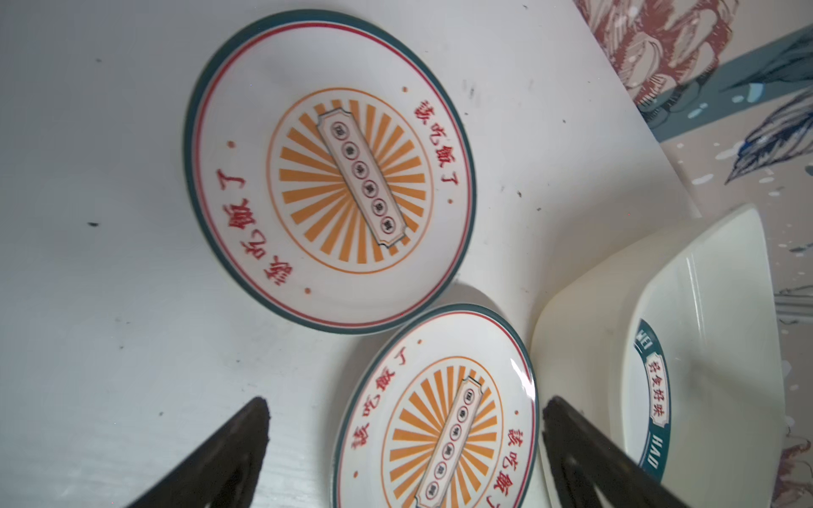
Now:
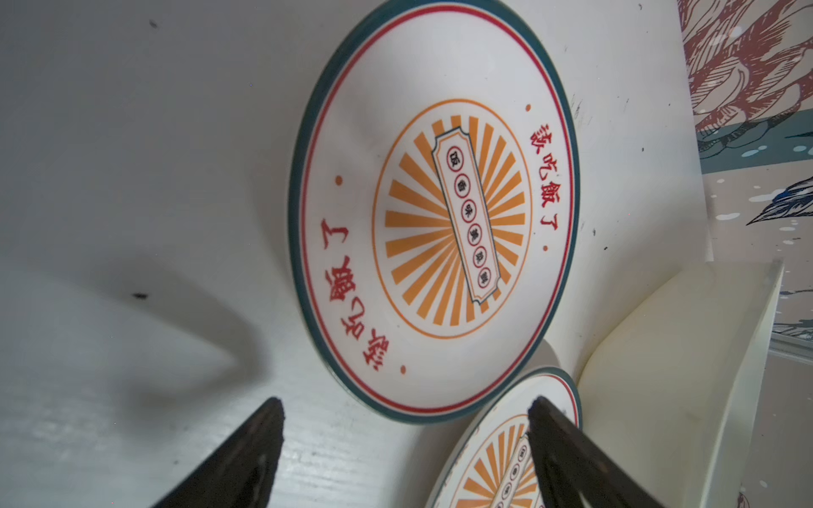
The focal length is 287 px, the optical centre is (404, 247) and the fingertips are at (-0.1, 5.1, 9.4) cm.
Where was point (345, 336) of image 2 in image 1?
[245, 255]
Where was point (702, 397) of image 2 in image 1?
[616, 313]
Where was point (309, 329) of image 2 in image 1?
[210, 244]
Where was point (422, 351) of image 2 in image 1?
[328, 280]
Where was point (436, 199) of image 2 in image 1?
[325, 161]
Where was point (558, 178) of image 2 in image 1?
[449, 142]
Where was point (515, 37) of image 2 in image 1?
[380, 42]
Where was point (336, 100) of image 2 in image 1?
[219, 88]
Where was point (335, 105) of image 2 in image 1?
[218, 92]
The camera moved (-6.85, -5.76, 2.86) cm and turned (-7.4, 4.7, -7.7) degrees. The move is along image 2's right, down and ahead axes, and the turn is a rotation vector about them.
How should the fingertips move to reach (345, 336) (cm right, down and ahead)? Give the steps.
Match in image 1: (245, 255)
Lens distortion: small
With the camera's turn undone = (245, 255) rotated by (7.4, -4.7, 7.7) degrees = (214, 193)
Parallax in y = 193 − 336 = -143 px
Pixels from centre = 193 − 247 = -54 px
Depth = (focal length × move down − pixels from centre × move ahead) / parallax = (287 × (-5.76) − (-54) × 2.86) / (-143) = (-1653.12 − (-154.44)) / (-143) = -1498.68 / (-143) = 10.5 cm
Right of the camera ≈ -2.2 cm
Down from the camera ≈ 3.1 cm
From the fingertips = (right, down, depth) − fingertips = (-2.2, 3.1, 10.5) − (-0.1, 5.1, 9.4) = (-2.1, -2.0, 1.1) cm
Between the fingers? no
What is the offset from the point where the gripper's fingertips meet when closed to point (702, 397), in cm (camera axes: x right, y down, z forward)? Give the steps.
Match in image 1: (616, 313)
Lens distortion: small
With the camera's turn undone = (616, 313) rotated by (7.4, -4.7, 7.7) degrees = (570, 297)
Parallax in x = 570 − 702 = -132 px
Pixels from centre = 570 − 404 = 166 px
Depth = (focal length × move right − pixels from centre × move ahead) / parallax = (287 × (-6.85) − 166 × 2.86) / (-132) = (-1965.95 − 474.76) / (-132) = -2440.71 / (-132) = 18.5 cm
Right of the camera ≈ 19.3 cm
Down from the camera ≈ 9.1 cm
From the fingertips = (right, down, depth) − fingertips = (19.3, 9.1, 18.5) − (-0.1, 5.1, 9.4) = (19.4, 4.0, 9.1) cm
Between the fingers? no
